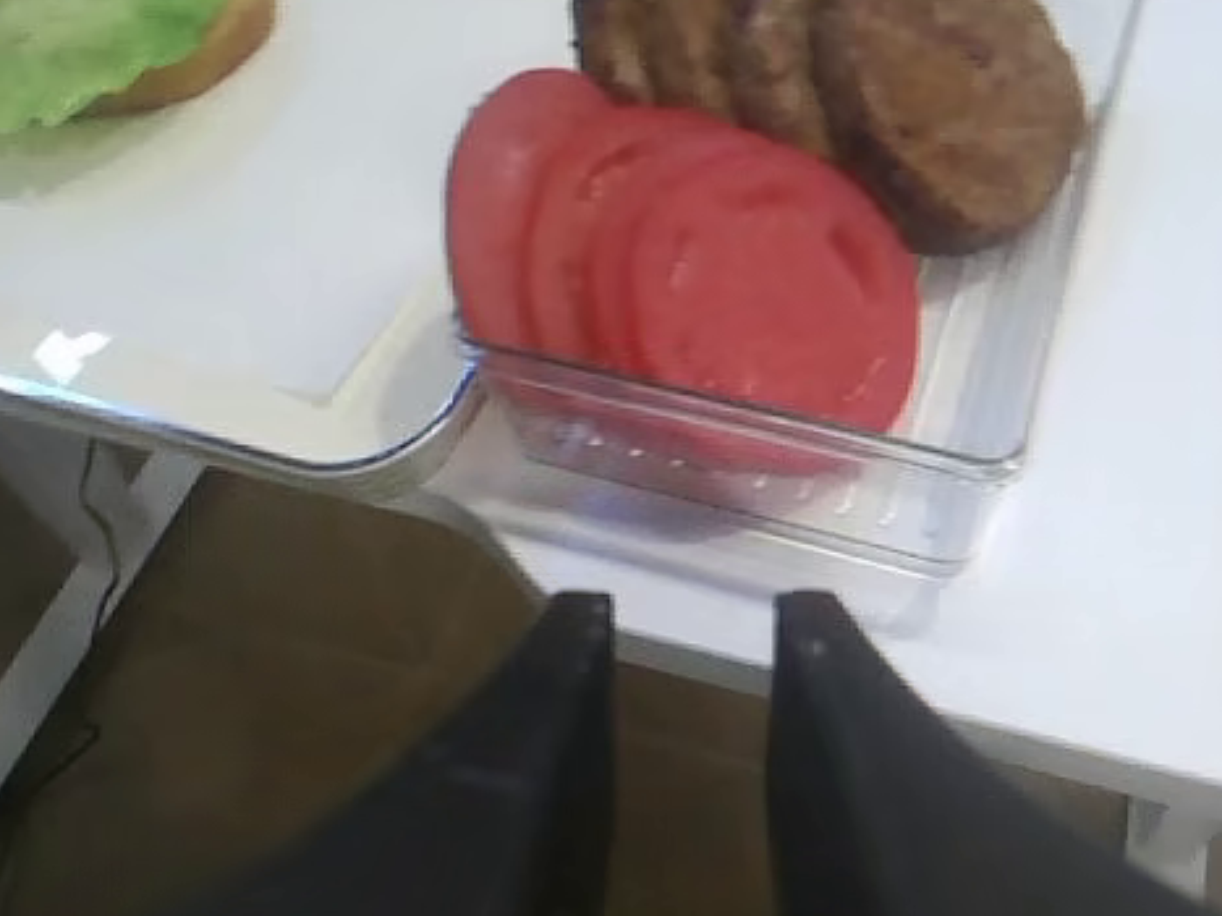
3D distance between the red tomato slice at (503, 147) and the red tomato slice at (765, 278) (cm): 6.8
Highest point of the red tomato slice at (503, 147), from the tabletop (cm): 7.1
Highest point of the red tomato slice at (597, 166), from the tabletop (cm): 6.1
